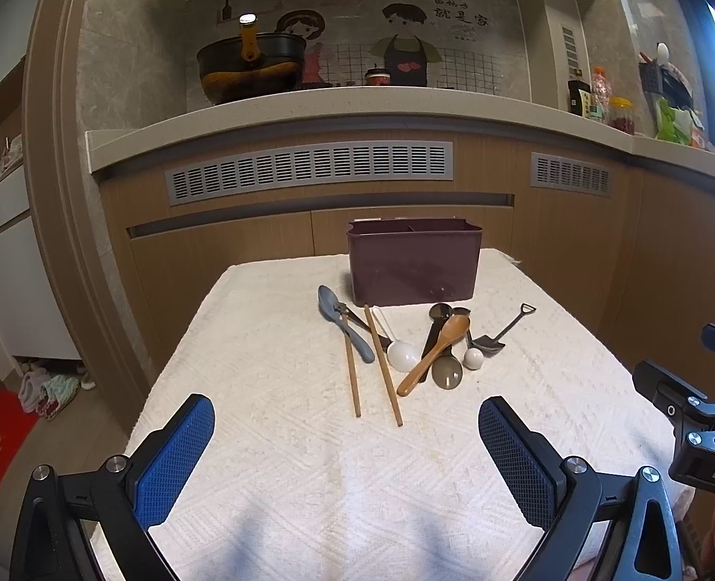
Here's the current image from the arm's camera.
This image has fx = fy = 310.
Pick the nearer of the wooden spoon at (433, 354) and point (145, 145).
wooden spoon at (433, 354)
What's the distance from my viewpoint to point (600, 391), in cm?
24.7
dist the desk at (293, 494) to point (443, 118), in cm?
63.6
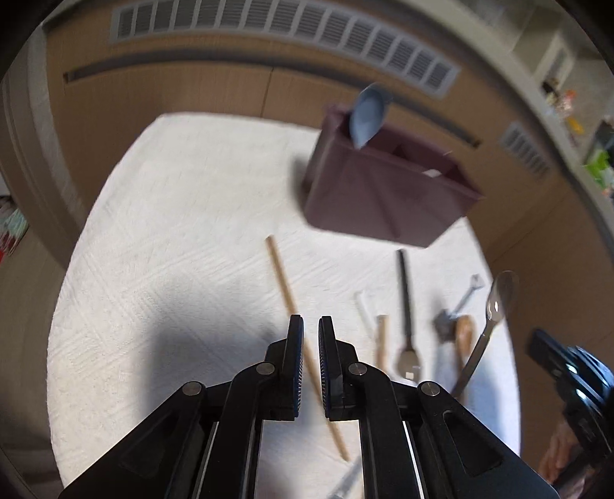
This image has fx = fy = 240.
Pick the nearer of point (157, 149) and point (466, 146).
point (157, 149)
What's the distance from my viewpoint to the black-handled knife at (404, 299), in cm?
23.0
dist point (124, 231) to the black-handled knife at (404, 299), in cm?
29.1
